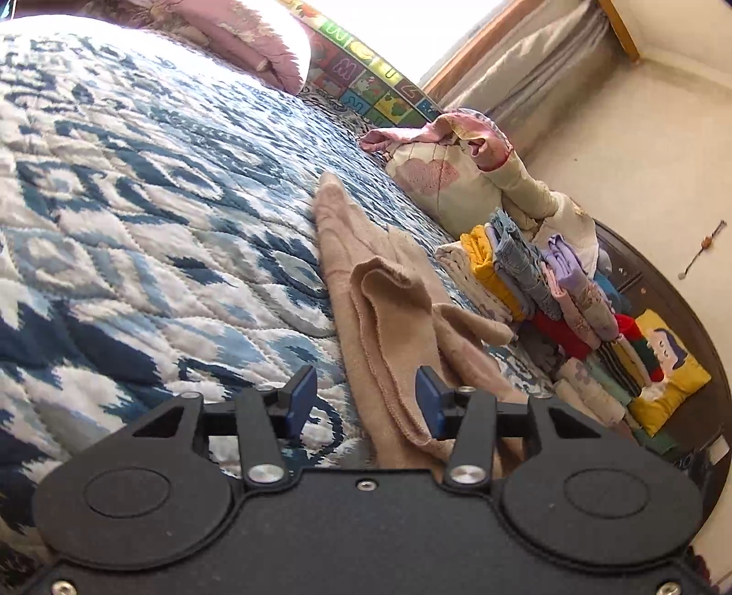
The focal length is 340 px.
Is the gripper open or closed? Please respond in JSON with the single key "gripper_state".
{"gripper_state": "open"}

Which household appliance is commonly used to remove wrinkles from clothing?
An iron

How far apart are the surface at [376, 70] and the surface at [632, 199] in real space, point to point, in millimetres? No need to be exact.
That's roughly 1492 millimeters.

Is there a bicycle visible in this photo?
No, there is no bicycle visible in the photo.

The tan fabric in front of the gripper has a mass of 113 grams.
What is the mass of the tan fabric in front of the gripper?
113 grams

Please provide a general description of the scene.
The photo shows a bed with a blue and white patterned quilted cover, seen at a tilt from behind a black two-fingered gripper. A tan piece of fabric lies in front of the gripper, and stacks of colourful folded fabric items stand to the right. A curtain, a bright window and a pale wall appear in the background.

Find out if the surface at [632, 199] is farther than 880 millimeters from the camera
Reply YES or NO.
YES

